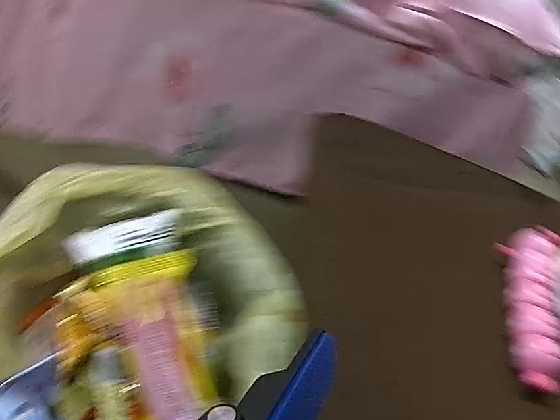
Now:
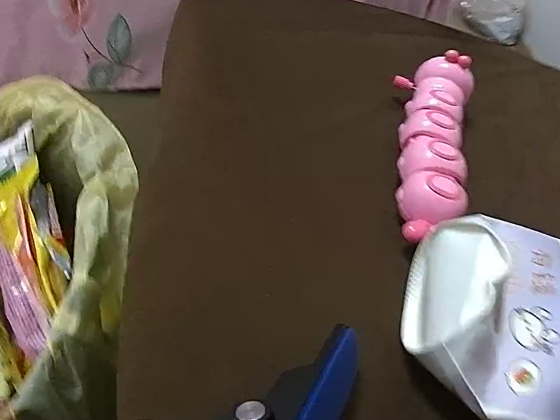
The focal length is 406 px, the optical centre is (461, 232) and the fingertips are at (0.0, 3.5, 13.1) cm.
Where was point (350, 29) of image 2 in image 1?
[456, 189]
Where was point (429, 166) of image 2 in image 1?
[536, 329]
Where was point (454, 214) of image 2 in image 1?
out of view
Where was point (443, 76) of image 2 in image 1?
[537, 249]
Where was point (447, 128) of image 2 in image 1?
[545, 297]
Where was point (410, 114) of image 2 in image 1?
[511, 280]
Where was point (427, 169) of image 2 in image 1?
[535, 332]
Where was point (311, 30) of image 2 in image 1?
[428, 188]
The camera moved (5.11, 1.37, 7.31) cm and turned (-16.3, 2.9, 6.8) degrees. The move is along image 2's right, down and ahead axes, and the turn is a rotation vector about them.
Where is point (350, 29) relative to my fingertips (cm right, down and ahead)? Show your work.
Match in image 1: (456, 189)
Lens distortion: too large to triangulate
Estimated depth ~ 27.8 cm
Right of the camera ~ -8.6 cm
Down from the camera ~ -15.8 cm
Offset = (right, down, depth) - fingertips = (-8.6, -15.8, 27.8) - (0.0, 3.5, 13.1) = (-8.6, -19.3, 14.7) cm
Is that point where the fingertips would close? no
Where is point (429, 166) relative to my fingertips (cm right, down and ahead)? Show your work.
Match in image 1: (536, 329)
Lens distortion: small
With the camera's turn undone = (536, 329) rotated by (16.3, -2.9, -6.8) degrees = (517, 204)
Shift in x = 517 - 429 = 88 px
Pixels from centre = 517 - 461 = 56 px
Depth = (focal length * move right - pixels from centre * move ahead) / shift = (406 * 5.11 - 56 * 7.31) / 88 = (2074.66 - 409.36) / 88 = 1665.3 / 88 = 18.9 cm
Right of the camera = (x - centre x) * depth / focal length = (429 - 461) * 18.9 / 406 = -1.5 cm
Down from the camera = (y - centre y) * depth / focal length = (166 - 232) * 18.9 / 406 = -3.1 cm
Offset = (right, down, depth) - fingertips = (-1.5, -3.1, 18.9) - (0.0, 3.5, 13.1) = (-1.5, -6.6, 5.8) cm
Is that point where the fingertips would close? no
